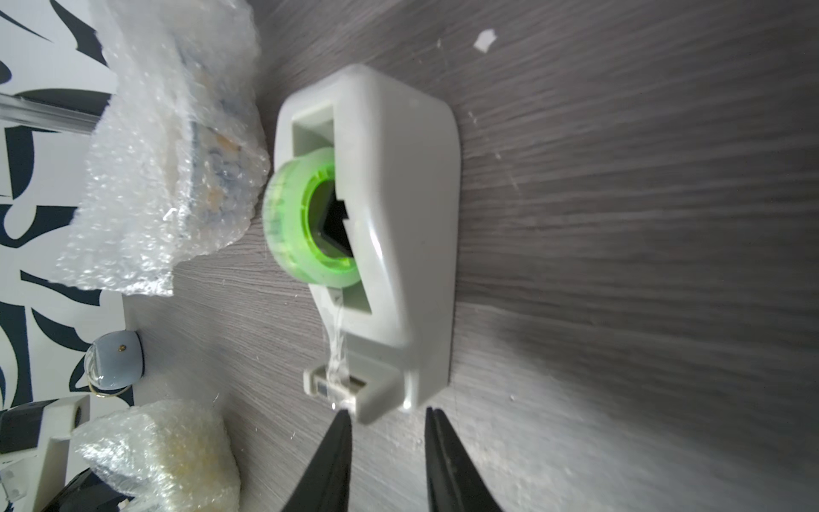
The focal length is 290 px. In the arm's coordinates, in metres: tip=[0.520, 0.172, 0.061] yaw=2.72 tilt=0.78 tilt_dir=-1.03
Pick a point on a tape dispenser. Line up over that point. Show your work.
Tape dispenser: at (399, 199)
Going straight down, the gripper lands at: (433, 396)
Error right in the image ~ 0.000 m
Error up in the image ~ 0.068 m
Image right, in the arm's axes = (cos(yaw), sin(yaw)) = (cos(2.72), sin(2.72)) = (-0.912, 0.409)
Image up, in the arm's axes = (-sin(yaw), cos(yaw)) = (-0.409, -0.912)
Move = error right * image right + error up * image up = 0.000 * (-0.912, 0.409) + 0.068 * (-0.409, -0.912) = (-0.028, -0.062) m
New position = tip + move = (0.520, 0.172) + (-0.028, -0.062) = (0.492, 0.110) m
Length of the move = sqrt((-0.028)**2 + (-0.062)**2) = 0.068 m
Lined up before moving (within 0.02 m)? 0.068 >= 0.02, so no
